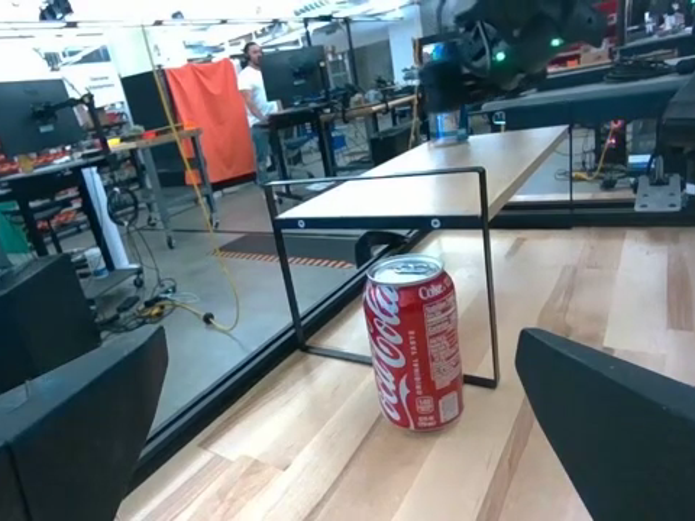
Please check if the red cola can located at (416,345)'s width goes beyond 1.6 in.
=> Yes
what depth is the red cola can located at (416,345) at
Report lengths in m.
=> 0.317
